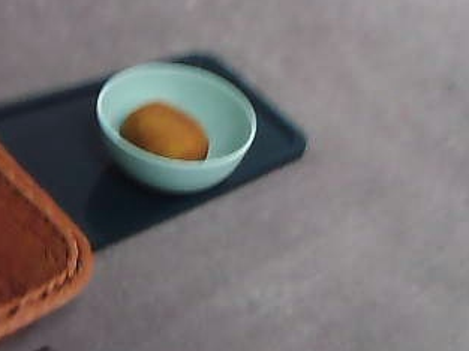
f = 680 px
Which way should the camera pan to bring the plate seen at (51, 146) to the middle of the frame: right or left? left
Photographed from the same distance, which would take up more pixels in the image, the orange-brown fruit or the teal bowl seen at (218, 146)? the teal bowl
To describe the orange-brown fruit compared to the teal bowl seen at (218, 146) in real life, which word is inaccurate, bigger or smaller? bigger
Should a rope on the plate seen at (51, 146) be pulled rightwards to centre it in the frame? yes
